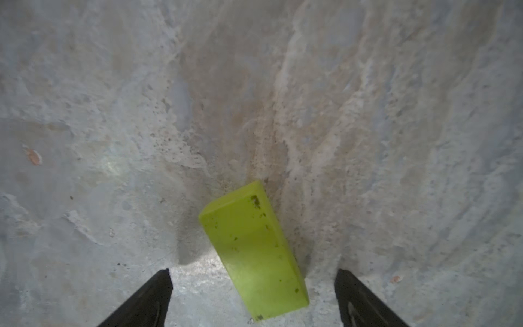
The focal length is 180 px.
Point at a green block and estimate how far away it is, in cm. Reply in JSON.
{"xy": [238, 220], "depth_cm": 8.0}
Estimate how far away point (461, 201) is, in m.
0.084
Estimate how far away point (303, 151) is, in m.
0.085
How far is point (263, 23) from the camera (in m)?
0.073
